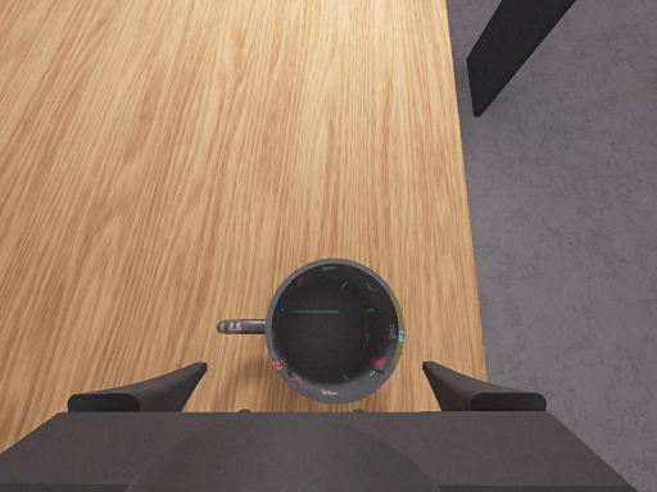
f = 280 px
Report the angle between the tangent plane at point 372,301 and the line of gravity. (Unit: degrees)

0 deg

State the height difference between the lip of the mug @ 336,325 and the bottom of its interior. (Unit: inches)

3.2 in

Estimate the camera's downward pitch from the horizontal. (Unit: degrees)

71 deg

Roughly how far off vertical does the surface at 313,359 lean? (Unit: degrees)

90 deg

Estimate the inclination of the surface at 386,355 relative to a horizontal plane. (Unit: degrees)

89 deg

